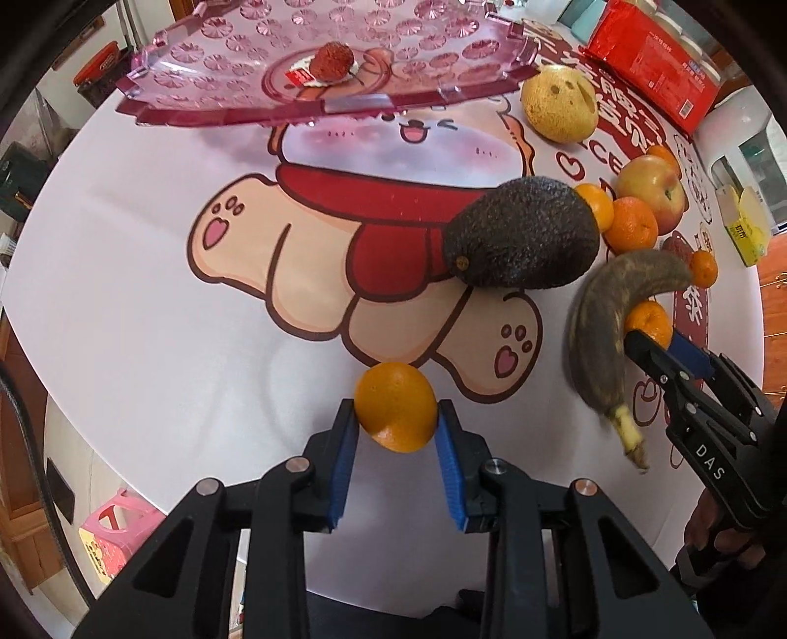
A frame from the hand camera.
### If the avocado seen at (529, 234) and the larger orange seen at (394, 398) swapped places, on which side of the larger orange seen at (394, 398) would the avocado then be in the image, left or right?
Left.

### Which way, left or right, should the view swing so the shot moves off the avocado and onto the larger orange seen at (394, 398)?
Left.

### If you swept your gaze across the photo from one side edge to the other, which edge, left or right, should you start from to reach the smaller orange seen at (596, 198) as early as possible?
Right.

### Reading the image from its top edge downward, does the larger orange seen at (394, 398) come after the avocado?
Yes.

